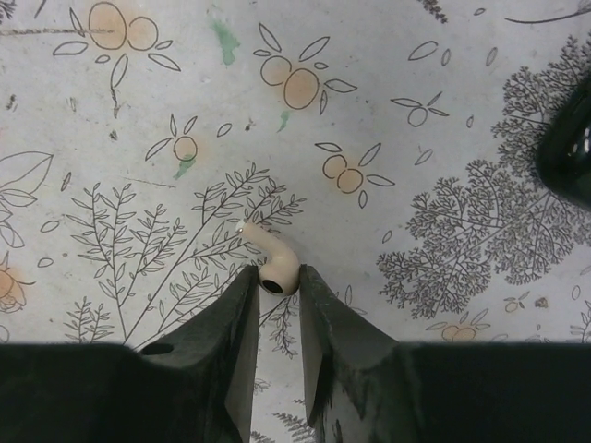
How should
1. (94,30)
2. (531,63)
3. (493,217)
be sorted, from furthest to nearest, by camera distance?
(493,217) > (531,63) > (94,30)

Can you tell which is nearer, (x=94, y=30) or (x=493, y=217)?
(x=94, y=30)

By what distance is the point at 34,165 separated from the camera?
0.425ft

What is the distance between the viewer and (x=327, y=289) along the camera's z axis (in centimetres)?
11.6

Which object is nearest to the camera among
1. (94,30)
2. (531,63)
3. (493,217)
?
(94,30)

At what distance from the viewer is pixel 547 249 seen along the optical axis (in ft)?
0.555

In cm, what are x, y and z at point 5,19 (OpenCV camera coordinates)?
(-8.4, -5.8, 11.2)

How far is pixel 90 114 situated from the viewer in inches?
4.93

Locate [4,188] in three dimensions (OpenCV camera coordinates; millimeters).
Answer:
(-99, -11, 131)

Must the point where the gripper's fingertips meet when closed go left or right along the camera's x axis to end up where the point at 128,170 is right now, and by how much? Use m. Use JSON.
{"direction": "left", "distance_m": 0.050}

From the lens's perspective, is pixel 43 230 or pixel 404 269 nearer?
pixel 43 230

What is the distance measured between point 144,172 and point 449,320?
0.463 feet

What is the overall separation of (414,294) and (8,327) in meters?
0.166

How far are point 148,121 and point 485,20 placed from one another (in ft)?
0.370

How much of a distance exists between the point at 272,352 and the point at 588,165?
13.6cm

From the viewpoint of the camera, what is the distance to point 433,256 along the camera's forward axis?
0.164 meters

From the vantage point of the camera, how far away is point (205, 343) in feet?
0.253

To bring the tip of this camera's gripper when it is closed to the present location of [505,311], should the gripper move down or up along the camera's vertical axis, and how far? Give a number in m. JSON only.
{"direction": "down", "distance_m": 0.020}

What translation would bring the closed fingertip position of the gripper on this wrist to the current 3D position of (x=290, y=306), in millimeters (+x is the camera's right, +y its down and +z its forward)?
(4, 15, 16)

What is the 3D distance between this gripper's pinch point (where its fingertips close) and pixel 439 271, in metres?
0.068

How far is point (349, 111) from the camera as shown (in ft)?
0.444

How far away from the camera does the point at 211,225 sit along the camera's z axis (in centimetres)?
14.6

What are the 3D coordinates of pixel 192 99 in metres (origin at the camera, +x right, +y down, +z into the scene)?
(-0.033, -0.039, 0.127)

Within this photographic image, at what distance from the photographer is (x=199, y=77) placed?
12.5cm

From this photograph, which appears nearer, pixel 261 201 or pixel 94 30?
pixel 94 30

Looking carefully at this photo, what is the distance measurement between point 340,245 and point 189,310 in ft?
0.216

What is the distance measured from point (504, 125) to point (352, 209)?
61mm
